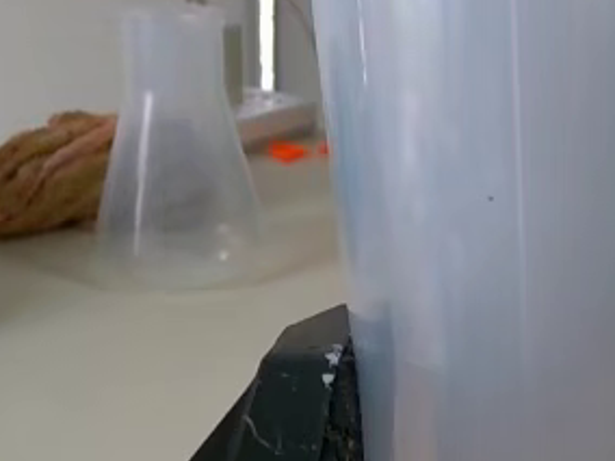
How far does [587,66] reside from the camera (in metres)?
0.066

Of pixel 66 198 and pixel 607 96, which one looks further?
pixel 66 198

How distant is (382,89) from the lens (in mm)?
73

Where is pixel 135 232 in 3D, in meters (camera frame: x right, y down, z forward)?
(-0.082, 0.002, 0.432)

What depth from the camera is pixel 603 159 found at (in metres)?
0.067

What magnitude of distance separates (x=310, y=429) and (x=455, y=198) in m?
0.023

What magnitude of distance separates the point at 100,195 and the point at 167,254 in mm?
84

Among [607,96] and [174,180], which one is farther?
[174,180]

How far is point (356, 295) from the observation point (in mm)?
82

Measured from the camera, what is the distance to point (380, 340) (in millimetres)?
80

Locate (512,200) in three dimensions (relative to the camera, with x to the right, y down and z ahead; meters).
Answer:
(0.017, -0.002, 0.069)

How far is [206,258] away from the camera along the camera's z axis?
43.6 cm

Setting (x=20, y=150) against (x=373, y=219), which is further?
(x=20, y=150)

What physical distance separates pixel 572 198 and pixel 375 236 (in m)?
0.018

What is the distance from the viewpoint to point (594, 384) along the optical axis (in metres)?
0.071

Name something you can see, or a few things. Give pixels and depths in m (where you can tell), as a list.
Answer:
- syringe (529, 236): 0.069 m
- clear flask (185, 161)

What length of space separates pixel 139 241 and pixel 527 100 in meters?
0.378

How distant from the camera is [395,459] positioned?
81 millimetres
